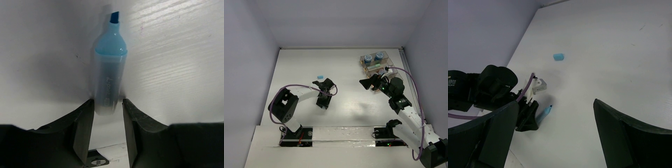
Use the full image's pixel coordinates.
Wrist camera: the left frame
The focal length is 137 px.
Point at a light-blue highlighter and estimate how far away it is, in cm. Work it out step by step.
Location: (110, 73)
Edge pixels: (93, 62), (124, 64)
Size in pixels = √((124 - 93)² + (64 - 62)²) = 31 px
True size ≈ 2.3 cm
Distance from the camera = focal length · true size / size in pixels = 137 · 2.3 / 31 = 10.2 cm
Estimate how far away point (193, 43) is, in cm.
10.0
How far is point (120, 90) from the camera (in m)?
0.13
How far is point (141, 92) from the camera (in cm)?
13.6
